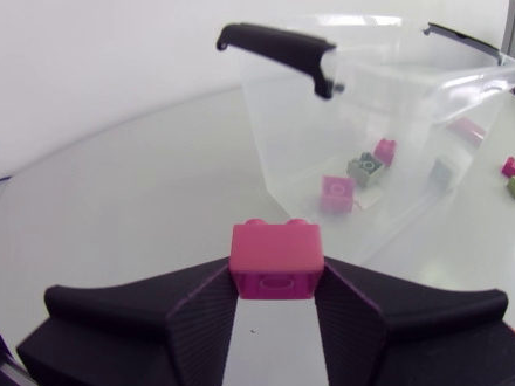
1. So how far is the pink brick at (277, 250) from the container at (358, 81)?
6.9 cm
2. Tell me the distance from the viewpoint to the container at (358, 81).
8.9 cm
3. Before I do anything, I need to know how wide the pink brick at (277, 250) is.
3.3 cm
